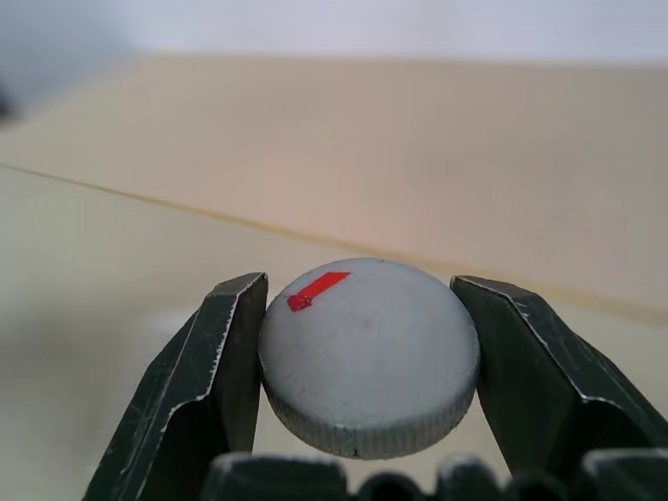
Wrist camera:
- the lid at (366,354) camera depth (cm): 7.8
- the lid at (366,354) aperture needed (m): 0.043
